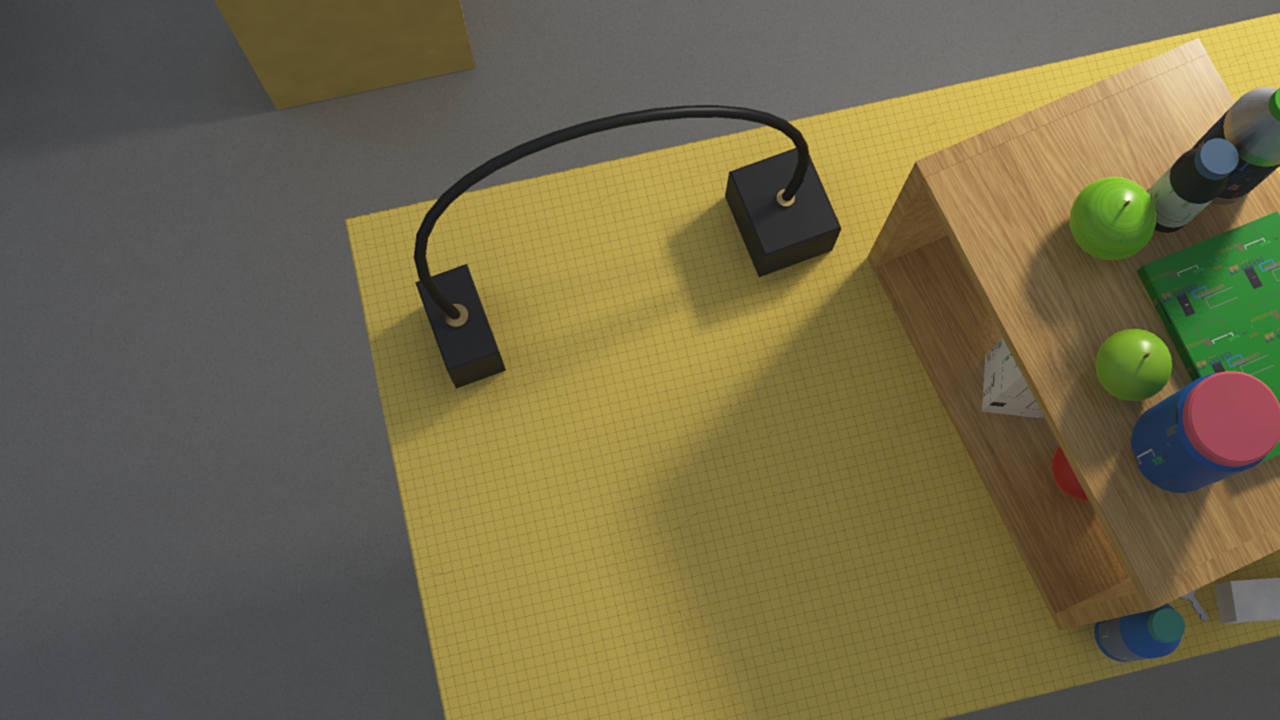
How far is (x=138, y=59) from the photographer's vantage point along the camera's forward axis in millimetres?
2377

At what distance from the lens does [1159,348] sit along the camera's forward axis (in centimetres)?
120.9

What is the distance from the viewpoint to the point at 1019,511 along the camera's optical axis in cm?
149.1

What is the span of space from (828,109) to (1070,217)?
114.0 cm

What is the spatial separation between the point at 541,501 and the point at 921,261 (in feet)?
1.53

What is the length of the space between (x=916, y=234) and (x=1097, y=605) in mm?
403

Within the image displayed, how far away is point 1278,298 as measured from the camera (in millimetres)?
1256

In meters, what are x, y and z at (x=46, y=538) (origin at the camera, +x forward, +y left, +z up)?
(2.194, 0.876, -0.264)

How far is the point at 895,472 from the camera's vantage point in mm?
1516

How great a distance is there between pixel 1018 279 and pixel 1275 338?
0.22 metres

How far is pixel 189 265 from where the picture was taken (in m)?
2.29

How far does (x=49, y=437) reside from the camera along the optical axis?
223.0 centimetres

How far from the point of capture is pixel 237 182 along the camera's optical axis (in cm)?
232.8

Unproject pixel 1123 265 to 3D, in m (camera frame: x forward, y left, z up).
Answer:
(1.280, -0.417, 0.081)

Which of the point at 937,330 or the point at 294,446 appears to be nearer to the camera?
the point at 937,330

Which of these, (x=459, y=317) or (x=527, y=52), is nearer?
(x=459, y=317)

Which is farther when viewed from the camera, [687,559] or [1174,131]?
[687,559]
